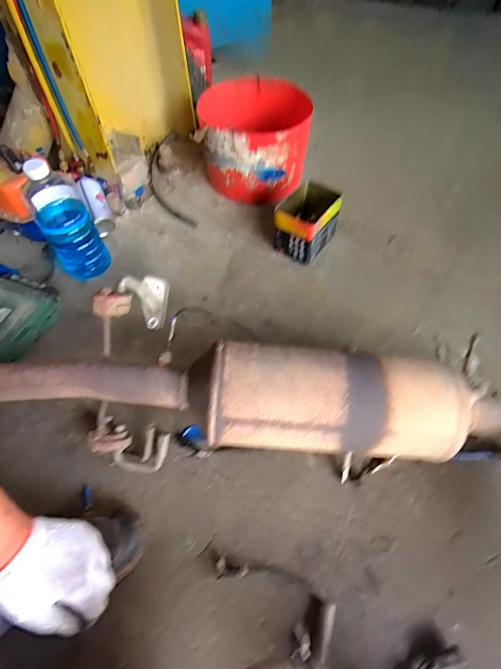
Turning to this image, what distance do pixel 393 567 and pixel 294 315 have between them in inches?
17.25

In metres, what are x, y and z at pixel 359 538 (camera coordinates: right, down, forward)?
(0.160, 0.297, 0.544)

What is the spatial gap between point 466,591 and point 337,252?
25.38 inches

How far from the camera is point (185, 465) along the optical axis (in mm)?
606

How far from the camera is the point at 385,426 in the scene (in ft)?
1.587

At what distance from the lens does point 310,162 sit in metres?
1.063

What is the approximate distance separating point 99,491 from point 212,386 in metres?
0.281

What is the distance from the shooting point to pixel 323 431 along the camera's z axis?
49.1 centimetres

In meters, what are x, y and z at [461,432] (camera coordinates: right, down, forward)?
(0.282, 0.131, 0.497)

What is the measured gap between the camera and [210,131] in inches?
31.61

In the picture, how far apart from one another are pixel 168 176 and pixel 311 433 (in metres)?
0.775

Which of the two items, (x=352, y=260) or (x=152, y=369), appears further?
(x=352, y=260)

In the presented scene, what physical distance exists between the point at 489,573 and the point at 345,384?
334mm

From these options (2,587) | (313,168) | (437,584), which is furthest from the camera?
(313,168)

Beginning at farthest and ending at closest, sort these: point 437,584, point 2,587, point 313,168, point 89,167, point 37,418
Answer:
point 313,168
point 89,167
point 37,418
point 437,584
point 2,587

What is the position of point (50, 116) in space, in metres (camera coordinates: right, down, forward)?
(-0.414, -0.449, 0.769)

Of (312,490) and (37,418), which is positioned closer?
(312,490)

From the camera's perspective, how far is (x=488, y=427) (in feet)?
1.787

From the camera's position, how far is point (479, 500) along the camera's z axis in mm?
562

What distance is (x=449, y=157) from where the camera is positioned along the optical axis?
1.131m

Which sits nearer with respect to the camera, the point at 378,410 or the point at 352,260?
the point at 378,410

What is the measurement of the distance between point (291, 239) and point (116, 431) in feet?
1.648

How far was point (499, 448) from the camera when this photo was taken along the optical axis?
1.925 ft
